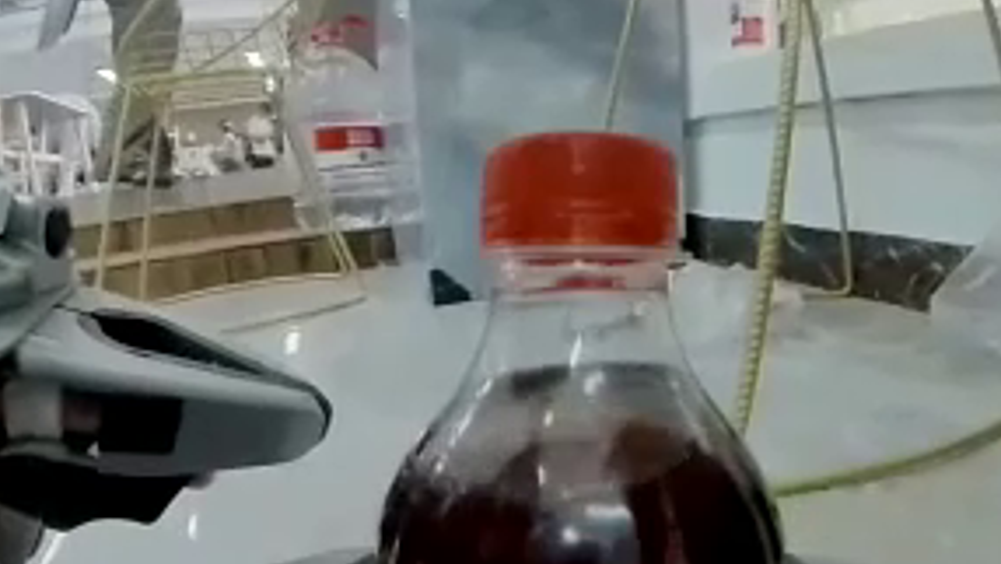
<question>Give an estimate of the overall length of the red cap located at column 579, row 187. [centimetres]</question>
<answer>3.1 centimetres</answer>
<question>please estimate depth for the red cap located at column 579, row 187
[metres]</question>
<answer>0.078 metres</answer>
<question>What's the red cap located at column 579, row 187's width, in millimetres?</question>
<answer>17 millimetres</answer>
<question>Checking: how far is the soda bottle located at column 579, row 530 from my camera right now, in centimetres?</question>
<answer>6.5 centimetres</answer>
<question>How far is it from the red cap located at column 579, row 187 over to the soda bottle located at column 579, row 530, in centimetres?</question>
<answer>4.8 centimetres</answer>
